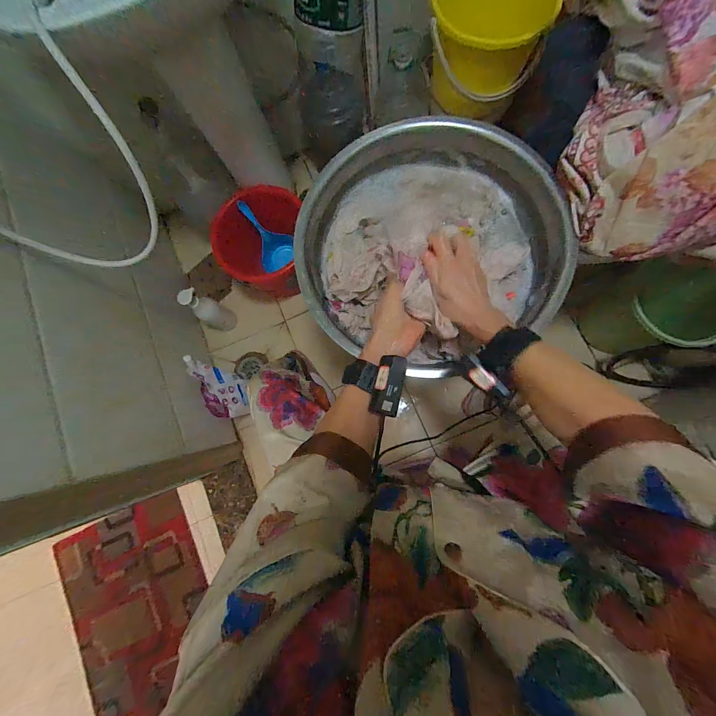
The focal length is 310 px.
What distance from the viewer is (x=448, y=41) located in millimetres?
768

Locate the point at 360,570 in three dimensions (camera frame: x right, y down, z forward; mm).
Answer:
(2, 171, 251)

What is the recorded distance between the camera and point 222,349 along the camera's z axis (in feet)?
3.737

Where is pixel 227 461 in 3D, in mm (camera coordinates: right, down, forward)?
(-439, 350, 1049)

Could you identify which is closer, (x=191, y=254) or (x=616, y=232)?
(x=616, y=232)

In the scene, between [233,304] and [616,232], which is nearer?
[616,232]

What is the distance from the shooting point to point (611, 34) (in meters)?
0.525

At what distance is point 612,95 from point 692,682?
2.362 feet

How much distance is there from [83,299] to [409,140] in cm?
77.7

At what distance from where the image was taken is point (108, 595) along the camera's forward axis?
1071 mm

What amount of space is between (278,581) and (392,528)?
113mm

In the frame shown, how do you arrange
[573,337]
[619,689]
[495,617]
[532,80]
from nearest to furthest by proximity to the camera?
[619,689] < [495,617] < [532,80] < [573,337]

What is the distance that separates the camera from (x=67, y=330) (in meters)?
0.617

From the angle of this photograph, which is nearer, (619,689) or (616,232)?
(619,689)

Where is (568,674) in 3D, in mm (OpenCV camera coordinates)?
(113, 170, 167)

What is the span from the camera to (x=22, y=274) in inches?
22.86

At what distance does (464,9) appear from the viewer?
0.733 m

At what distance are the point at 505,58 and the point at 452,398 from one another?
94.3cm

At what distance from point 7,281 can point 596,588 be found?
0.911 meters

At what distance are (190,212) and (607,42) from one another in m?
1.138

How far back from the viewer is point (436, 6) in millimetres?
736

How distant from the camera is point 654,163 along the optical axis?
1.409ft

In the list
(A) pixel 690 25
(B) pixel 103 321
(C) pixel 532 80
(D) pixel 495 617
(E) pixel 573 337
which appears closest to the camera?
(D) pixel 495 617
